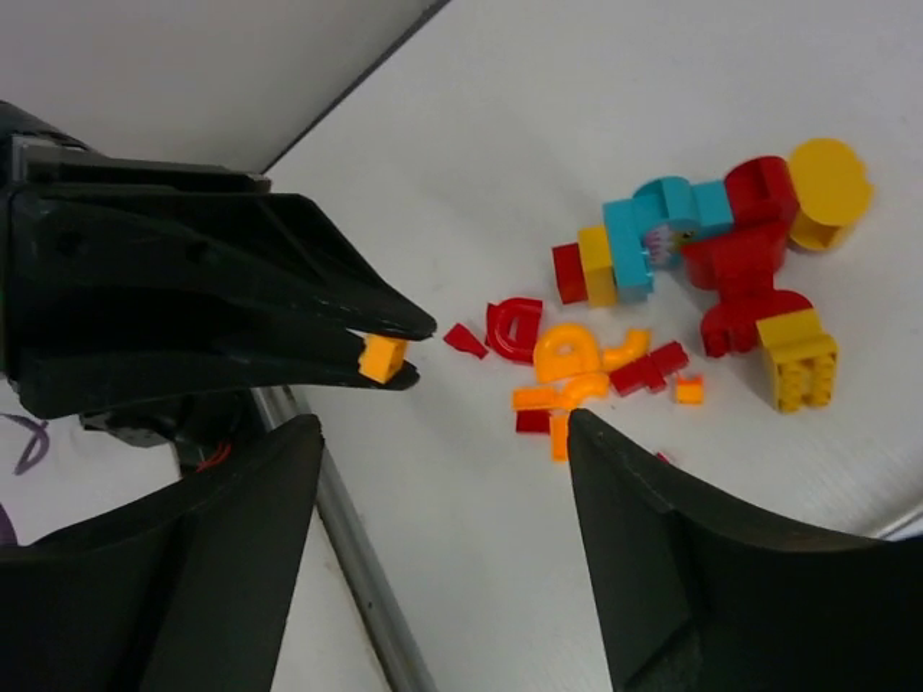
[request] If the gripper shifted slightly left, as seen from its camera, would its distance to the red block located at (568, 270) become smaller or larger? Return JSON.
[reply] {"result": "larger"}
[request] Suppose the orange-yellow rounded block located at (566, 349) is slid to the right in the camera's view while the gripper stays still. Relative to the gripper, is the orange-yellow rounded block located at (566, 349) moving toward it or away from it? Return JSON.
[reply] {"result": "away from it"}
